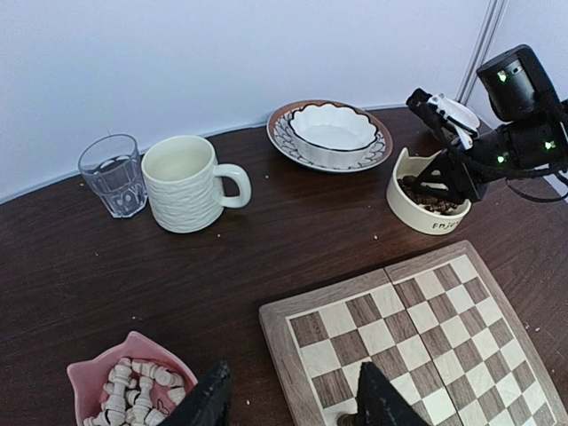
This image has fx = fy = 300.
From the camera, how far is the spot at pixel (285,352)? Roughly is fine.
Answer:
Roughly 0.26 m.
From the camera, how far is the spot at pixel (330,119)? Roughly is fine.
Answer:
Roughly 0.49 m.
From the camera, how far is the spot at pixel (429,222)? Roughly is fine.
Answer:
Roughly 0.37 m.
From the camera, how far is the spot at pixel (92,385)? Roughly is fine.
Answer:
Roughly 0.21 m.
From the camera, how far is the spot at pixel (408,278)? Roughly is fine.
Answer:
Roughly 0.31 m.
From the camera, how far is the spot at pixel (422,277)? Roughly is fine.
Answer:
Roughly 0.31 m.
